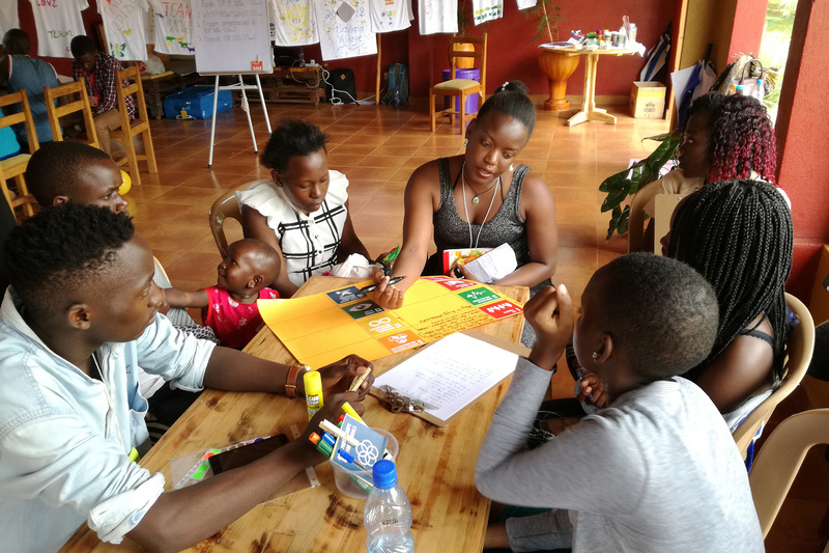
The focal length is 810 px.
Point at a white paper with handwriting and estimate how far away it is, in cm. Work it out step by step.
Location: (450, 374)
Edge pixels: (374, 386), (517, 358)
Span in pixels = √((517 − 374)² + (386 − 358)²) = 146 px
Physical span ≈ 32.6 cm
Depth = focal length × physical span ÷ span in pixels = 810 × 32.6 ÷ 146 = 180.9 cm
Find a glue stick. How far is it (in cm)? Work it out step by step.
Location: (313, 392)
Edge pixels: (312, 370), (313, 417)
Span in pixels = √((313 − 312)² + (417 − 370)²) = 47 px
Physical span ≈ 9.5 cm
Depth = focal length × physical span ÷ span in pixels = 810 × 9.5 ÷ 47 = 163.7 cm
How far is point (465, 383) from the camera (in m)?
1.79
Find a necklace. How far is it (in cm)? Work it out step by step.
Location: (467, 211)
Edge pixels: (465, 162), (477, 246)
Span in pixels = √((477 − 465)² + (246 − 162)²) = 85 px
Physical span ≈ 26.2 cm
Depth = focal length × physical span ÷ span in pixels = 810 × 26.2 ÷ 85 = 249.7 cm
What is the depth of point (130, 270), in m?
1.51
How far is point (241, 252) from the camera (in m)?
2.35
